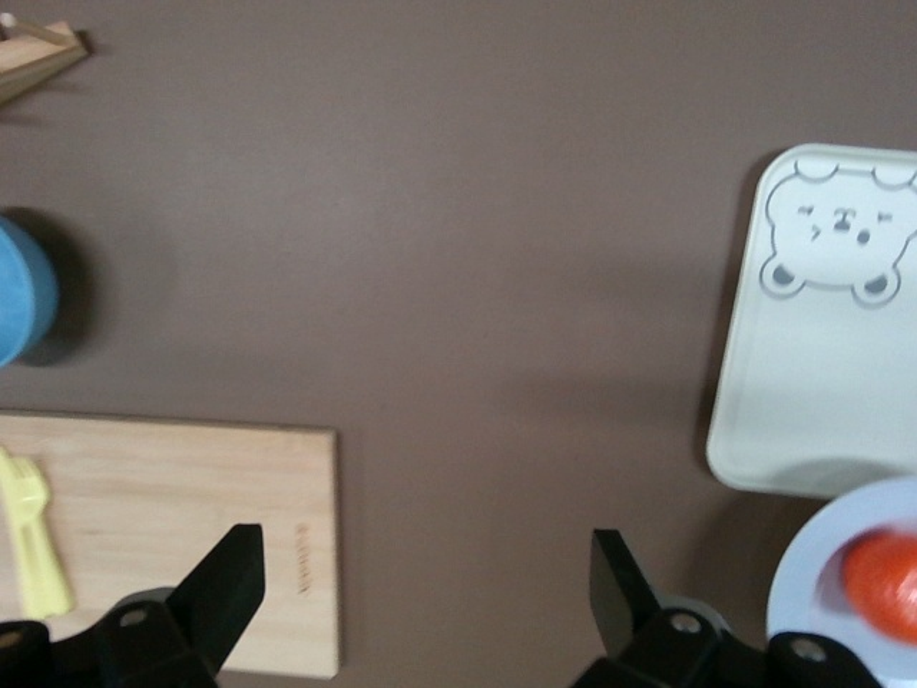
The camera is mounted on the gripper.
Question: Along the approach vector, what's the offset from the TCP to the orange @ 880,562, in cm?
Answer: 25.9

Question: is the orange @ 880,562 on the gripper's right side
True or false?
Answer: true

